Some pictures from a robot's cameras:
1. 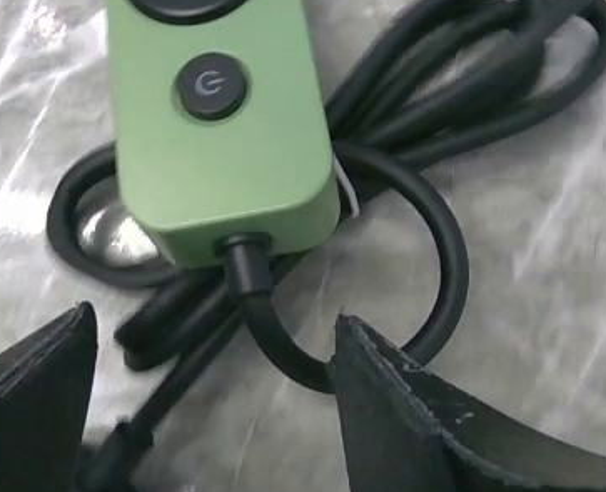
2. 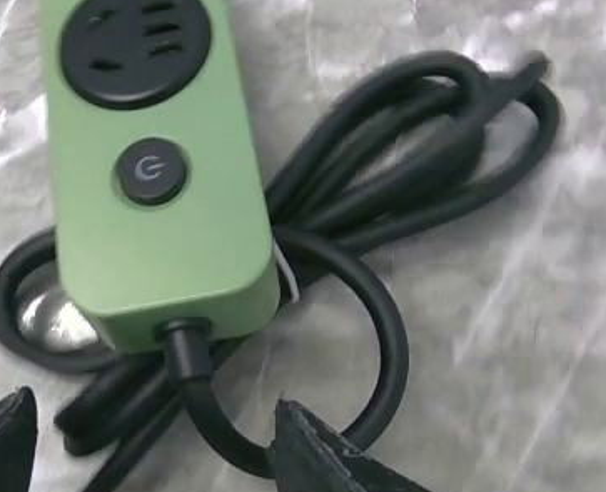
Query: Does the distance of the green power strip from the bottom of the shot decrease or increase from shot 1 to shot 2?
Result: Decrease.
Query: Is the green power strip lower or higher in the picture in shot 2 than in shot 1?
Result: Lower.
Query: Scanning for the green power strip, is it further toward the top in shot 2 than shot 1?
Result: No.
